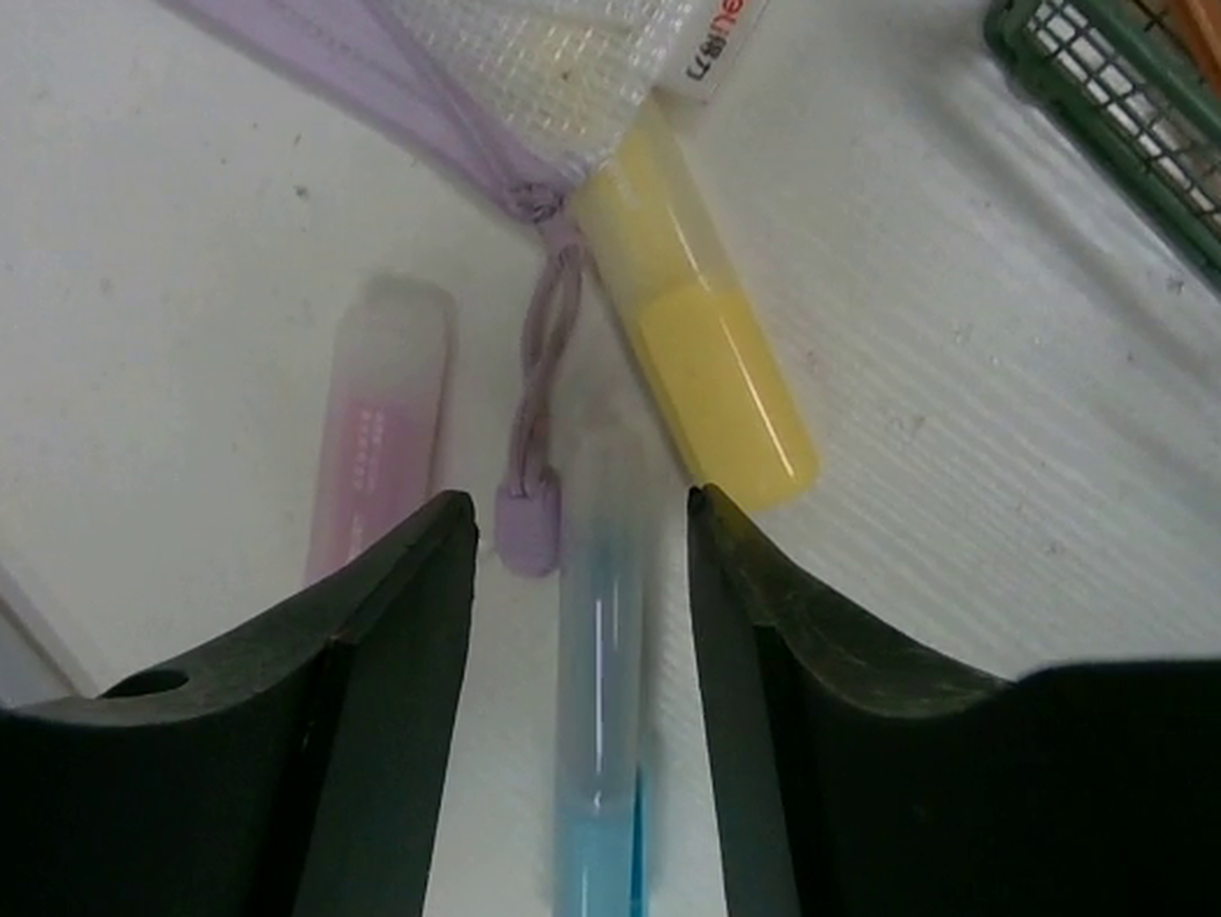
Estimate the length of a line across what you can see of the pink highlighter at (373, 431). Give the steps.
Actual size ~ 2.6 cm
Opposite edges: (323, 424), (438, 440)
Size in pixels = sqrt((438 - 323)**2 + (440 - 424)**2) = 116 px
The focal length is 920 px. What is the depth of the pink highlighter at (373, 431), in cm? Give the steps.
Depth = focal length * actual size / size in pixels = 920 * 2.6 / 116 = 20.6 cm
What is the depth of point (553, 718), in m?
0.202
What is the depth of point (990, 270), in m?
0.168
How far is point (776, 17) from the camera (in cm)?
17.0
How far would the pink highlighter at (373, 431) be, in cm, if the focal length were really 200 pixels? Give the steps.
Depth = focal length * actual size / size in pixels = 200 * 2.6 / 116 = 4.5 cm
